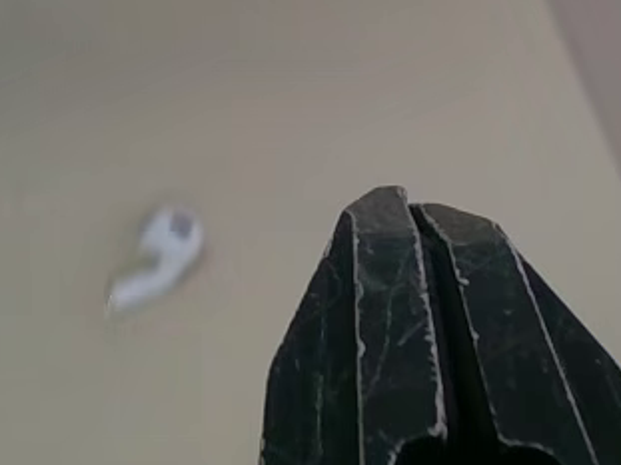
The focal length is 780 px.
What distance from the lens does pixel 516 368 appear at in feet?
0.213

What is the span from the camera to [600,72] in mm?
297

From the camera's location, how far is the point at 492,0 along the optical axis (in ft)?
0.918

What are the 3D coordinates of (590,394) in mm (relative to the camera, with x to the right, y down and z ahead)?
(23, 13, 65)

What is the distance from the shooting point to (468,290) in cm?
7.2

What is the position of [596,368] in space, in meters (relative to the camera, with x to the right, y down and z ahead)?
(0.025, 0.012, 0.067)

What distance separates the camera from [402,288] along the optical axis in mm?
73

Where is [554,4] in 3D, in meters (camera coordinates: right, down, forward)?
(0.098, -0.090, 0.295)

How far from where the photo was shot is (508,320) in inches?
2.72

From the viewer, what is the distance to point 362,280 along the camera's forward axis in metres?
0.073

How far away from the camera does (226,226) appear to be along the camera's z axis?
208 millimetres

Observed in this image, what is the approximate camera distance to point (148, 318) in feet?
0.634

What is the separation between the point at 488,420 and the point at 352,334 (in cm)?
1.4
